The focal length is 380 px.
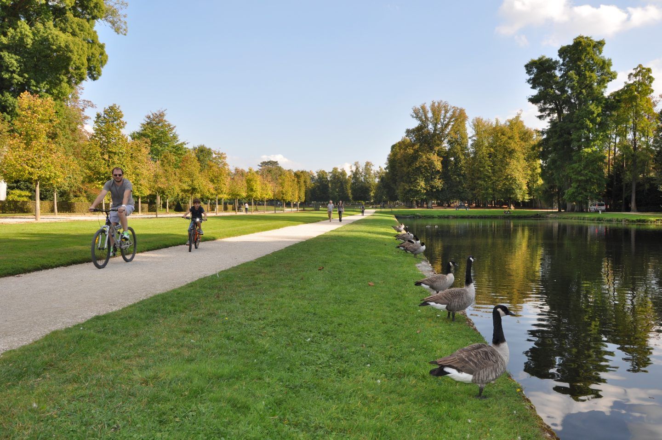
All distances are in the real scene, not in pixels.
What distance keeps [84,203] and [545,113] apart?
229 feet

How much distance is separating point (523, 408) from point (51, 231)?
75.4 feet

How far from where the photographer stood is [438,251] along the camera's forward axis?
2119cm

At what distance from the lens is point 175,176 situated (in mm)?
49094

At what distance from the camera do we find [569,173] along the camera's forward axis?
51.7m

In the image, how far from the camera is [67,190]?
1981 inches

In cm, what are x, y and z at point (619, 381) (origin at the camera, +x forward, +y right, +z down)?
(620, 471, 263)

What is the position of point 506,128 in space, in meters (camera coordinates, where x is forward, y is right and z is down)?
(78.69, 36.36, -18.87)

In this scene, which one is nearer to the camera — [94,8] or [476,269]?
[476,269]

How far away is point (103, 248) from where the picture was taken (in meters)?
11.0

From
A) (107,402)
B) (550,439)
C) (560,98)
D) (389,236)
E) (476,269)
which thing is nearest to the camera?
(107,402)

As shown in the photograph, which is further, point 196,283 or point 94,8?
point 94,8

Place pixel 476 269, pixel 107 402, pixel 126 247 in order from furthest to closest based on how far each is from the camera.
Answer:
pixel 476 269 > pixel 126 247 > pixel 107 402

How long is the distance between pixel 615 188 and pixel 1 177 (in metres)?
81.6

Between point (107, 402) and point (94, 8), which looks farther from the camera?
point (94, 8)

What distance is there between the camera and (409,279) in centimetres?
1124

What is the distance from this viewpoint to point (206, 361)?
4578mm

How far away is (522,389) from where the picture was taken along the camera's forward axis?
5.74 metres

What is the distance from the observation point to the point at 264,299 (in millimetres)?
7566

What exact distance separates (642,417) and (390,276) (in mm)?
6659

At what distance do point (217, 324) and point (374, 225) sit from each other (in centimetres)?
2634

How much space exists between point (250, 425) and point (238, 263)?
8.62 m

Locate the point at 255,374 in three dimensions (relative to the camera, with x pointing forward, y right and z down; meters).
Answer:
(4.44, -0.88, 1.81)
